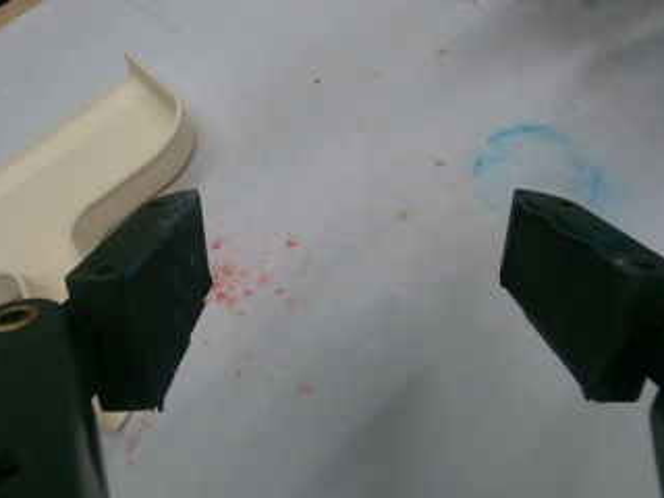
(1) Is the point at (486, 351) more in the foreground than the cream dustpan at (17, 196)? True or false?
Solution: True.
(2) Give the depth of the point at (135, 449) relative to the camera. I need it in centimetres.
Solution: 15.0
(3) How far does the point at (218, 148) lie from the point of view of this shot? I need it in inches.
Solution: 8.6
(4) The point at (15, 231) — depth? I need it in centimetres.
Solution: 21.9
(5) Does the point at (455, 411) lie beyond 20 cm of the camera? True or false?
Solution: False.
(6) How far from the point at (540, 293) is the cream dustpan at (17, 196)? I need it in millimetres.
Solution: 253
